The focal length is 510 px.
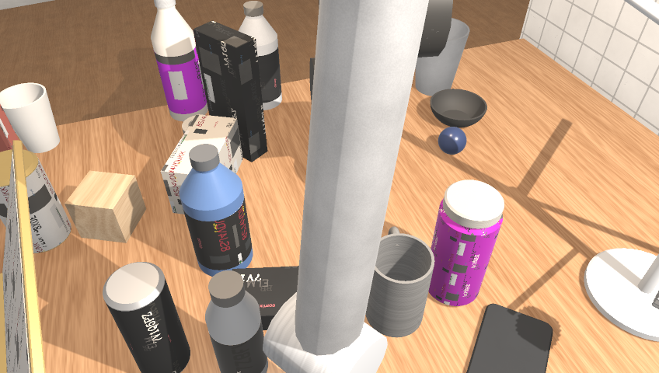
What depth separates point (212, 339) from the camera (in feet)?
1.537

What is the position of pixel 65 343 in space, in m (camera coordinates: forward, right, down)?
(0.557, -0.287, 0.170)

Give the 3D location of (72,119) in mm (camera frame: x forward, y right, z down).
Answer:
(2145, -1076, -282)

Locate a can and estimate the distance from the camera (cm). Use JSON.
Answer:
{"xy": [40, 201], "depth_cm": 60.7}

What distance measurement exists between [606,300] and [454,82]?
19.56 inches

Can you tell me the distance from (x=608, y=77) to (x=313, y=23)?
211.5 centimetres

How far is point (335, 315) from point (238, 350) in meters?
0.162

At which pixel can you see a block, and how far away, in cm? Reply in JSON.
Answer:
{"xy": [106, 206], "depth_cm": 62.2}

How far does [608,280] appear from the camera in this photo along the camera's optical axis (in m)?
0.600

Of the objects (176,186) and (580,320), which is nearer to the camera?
(580,320)

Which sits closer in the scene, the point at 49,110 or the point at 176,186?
the point at 176,186

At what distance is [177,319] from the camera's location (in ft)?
1.626

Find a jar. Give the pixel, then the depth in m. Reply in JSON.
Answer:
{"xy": [464, 240], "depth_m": 0.511}

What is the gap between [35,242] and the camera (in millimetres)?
631

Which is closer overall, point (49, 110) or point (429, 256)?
point (429, 256)

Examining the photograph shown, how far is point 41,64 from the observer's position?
8.150 ft

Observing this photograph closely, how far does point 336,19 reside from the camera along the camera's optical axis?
235 millimetres

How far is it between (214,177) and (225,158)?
0.561ft

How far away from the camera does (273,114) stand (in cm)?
87.5

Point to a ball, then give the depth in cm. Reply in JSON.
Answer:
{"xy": [452, 140], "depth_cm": 76.5}

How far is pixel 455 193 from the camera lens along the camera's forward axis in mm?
518
